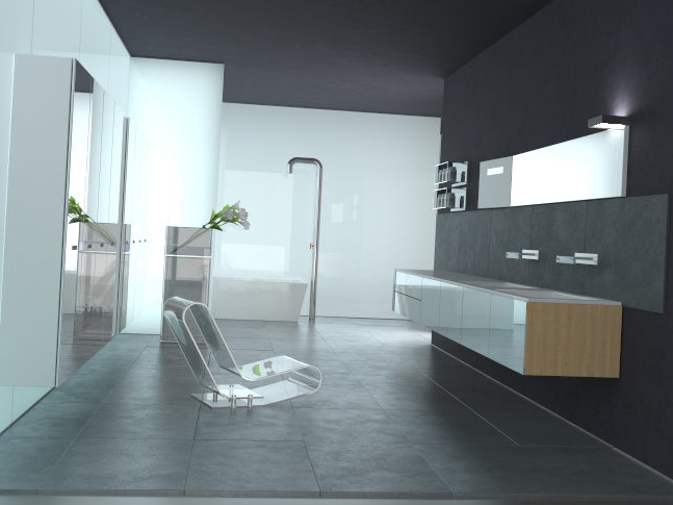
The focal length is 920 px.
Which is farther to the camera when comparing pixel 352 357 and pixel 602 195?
pixel 352 357

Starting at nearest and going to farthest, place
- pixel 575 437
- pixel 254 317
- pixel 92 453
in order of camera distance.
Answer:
pixel 92 453, pixel 575 437, pixel 254 317

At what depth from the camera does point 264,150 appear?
54.7 feet

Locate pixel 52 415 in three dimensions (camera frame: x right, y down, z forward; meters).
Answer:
(-2.15, 1.23, 7.09)

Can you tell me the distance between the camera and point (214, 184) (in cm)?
1278

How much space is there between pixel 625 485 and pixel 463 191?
20.4 feet

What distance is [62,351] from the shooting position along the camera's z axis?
6.37 meters

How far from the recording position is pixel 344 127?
1681cm

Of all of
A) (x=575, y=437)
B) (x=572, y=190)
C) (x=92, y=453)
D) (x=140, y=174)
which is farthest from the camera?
(x=140, y=174)

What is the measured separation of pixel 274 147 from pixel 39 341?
10751mm

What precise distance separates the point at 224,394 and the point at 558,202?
11.0 ft

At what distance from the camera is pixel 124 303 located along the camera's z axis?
9913 mm

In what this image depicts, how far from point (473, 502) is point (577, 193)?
3.29 metres

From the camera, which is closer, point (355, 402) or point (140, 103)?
point (355, 402)

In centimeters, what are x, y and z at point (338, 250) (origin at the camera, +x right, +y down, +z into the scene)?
(4, -4, 1686)

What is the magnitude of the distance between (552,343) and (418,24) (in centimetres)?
449

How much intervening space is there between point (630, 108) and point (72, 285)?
4263mm

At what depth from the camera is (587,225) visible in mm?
7471

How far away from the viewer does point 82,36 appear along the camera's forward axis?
28.8ft

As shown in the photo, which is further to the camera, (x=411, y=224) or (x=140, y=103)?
(x=411, y=224)

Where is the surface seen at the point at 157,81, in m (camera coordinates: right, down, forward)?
(-2.45, -2.34, 12.66)

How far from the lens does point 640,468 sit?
245 inches

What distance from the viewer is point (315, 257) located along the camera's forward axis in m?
16.0
